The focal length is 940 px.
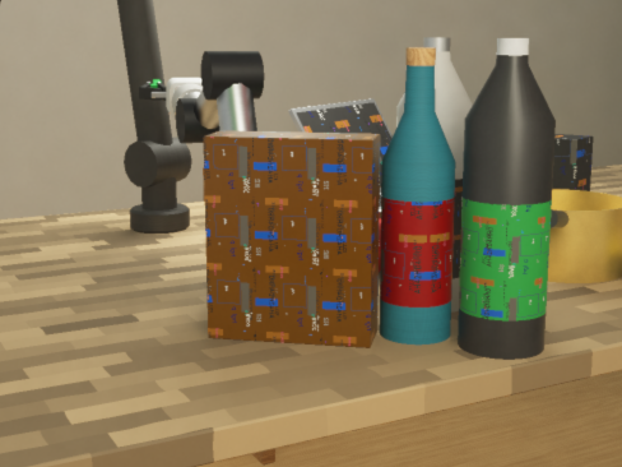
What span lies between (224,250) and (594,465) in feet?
6.78

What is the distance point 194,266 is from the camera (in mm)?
1302

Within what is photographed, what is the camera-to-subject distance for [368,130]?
1.89m

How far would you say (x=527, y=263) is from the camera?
909 mm

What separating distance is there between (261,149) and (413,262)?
0.19 metres

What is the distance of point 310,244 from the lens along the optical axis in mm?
951

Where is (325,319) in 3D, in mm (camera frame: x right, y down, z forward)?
(15, 88, 964)

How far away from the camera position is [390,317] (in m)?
0.98

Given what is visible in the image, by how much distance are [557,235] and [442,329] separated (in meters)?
0.30

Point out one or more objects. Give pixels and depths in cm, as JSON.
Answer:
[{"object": "bottle", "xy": [417, 216], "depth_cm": 94.4}, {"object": "box", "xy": [292, 236], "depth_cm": 95.3}]

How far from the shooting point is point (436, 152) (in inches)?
36.97

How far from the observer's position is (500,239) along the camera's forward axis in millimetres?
904

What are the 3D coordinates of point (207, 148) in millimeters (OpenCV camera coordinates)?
(-105, -86, 951)

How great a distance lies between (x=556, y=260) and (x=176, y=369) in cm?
54.7

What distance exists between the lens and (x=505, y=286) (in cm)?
91.2
